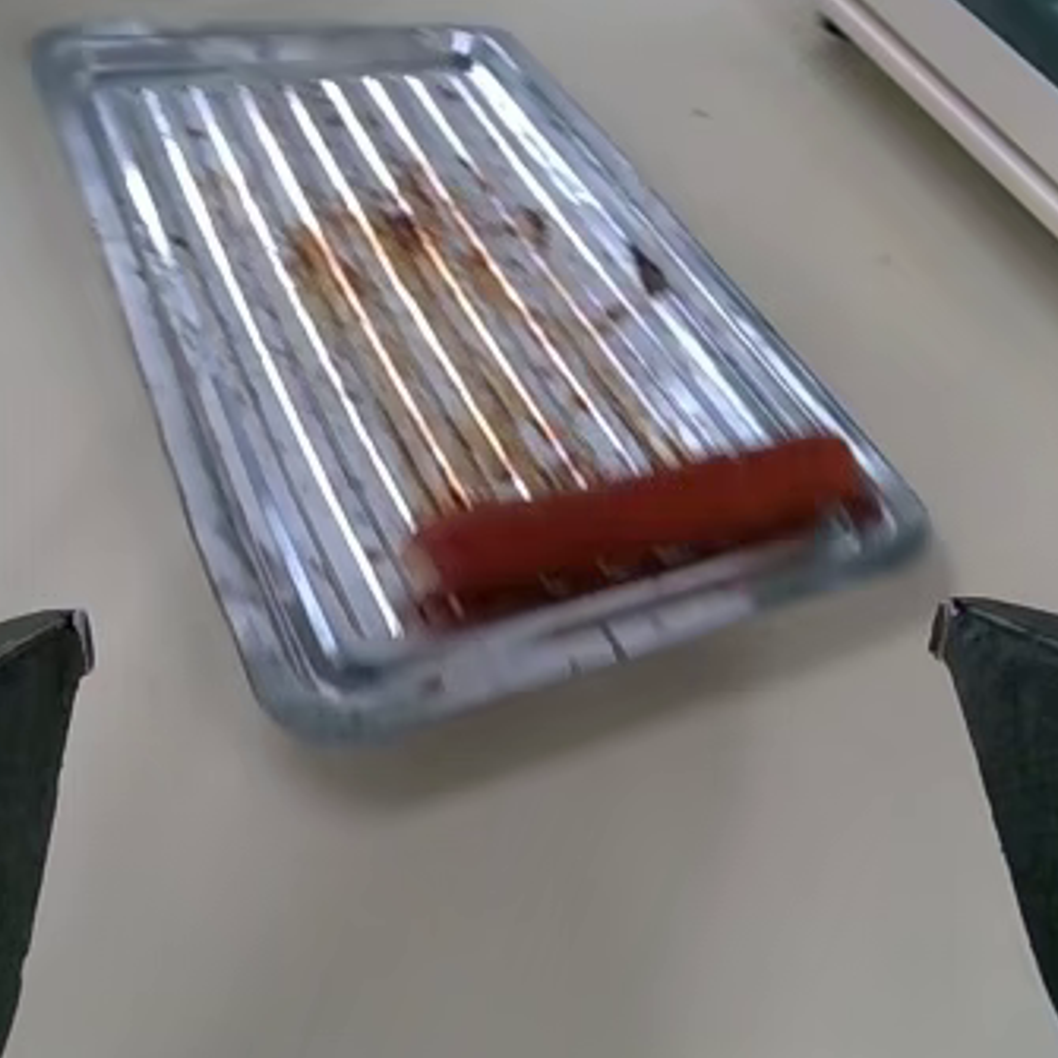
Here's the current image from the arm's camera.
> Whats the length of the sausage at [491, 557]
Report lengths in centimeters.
Lengthwise, the sausage at [491, 557] comes in at around 9.4 cm.
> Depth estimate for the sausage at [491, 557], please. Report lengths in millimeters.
Along the camera's viewing axis, the sausage at [491, 557] is 225 mm out.
